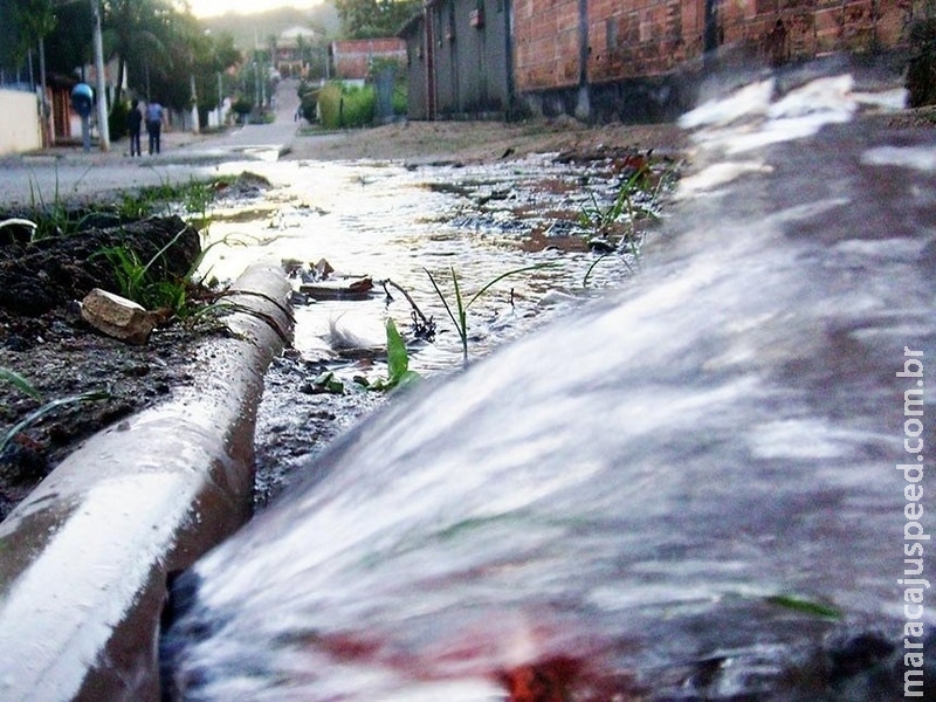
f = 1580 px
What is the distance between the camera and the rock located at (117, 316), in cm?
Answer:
Roughly 180.7 centimeters
